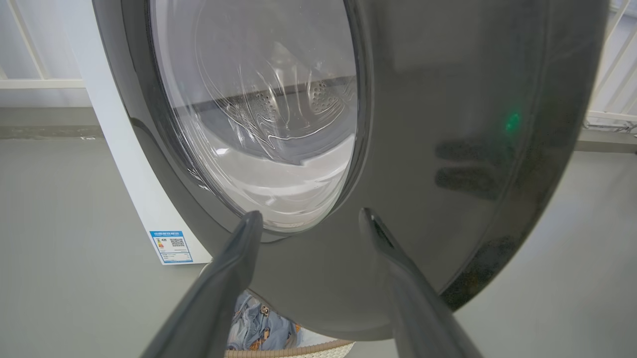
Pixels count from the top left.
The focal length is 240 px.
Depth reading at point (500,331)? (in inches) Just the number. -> 19.7
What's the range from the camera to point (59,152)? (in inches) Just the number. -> 38.7
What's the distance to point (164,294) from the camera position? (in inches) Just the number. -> 20.3
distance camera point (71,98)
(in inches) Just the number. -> 46.2
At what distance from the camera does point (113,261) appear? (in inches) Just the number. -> 22.5
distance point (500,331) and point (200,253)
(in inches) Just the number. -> 26.2
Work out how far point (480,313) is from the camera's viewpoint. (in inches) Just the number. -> 20.9
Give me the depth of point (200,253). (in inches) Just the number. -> 21.3
